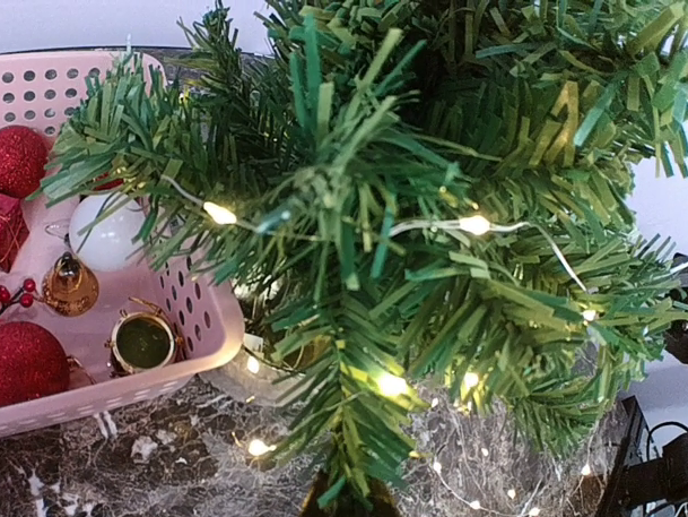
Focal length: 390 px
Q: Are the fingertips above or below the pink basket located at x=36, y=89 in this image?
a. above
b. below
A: b.
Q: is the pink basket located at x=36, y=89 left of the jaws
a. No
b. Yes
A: b.
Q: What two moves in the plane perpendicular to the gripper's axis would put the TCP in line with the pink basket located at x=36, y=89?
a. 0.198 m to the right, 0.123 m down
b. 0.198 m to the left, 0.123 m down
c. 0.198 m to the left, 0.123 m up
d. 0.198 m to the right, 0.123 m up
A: c.
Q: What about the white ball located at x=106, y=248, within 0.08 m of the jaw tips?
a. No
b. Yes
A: a.
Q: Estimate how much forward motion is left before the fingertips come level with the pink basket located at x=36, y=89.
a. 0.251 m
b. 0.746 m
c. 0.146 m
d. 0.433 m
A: c.
